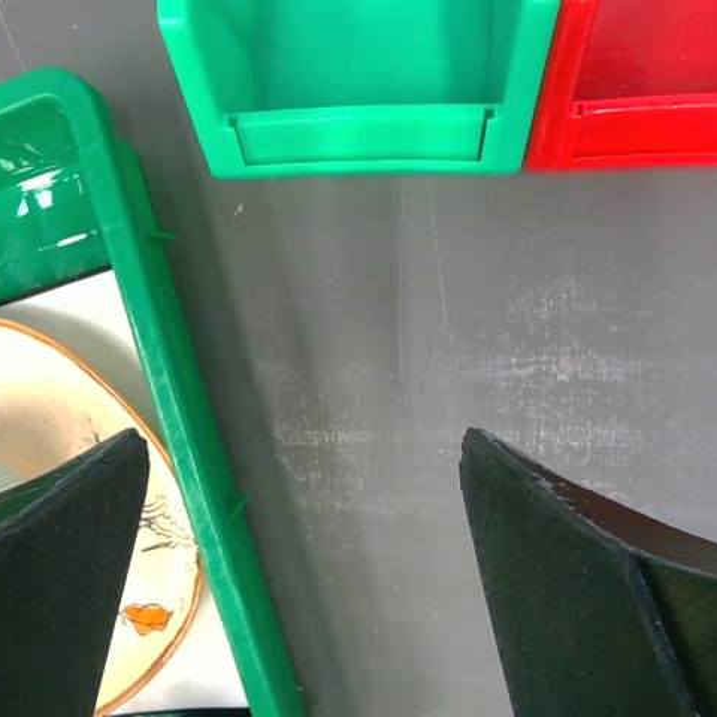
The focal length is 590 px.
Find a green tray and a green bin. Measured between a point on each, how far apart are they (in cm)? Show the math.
Green tray: pixel (8, 194), depth ≈ 28.0 cm
Green bin: pixel (296, 85), depth ≈ 25.3 cm
Difference in the image plane ≈ 14.6 cm
Depth difference = 28.0 − 25.3 = 2.7 cm
Distance = √(difference in the image plane² + depth difference²) = √(14.6² + 2.7²) = 14.8 cm
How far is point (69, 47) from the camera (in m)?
0.268
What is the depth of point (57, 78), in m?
0.209
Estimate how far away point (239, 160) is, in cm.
22.8
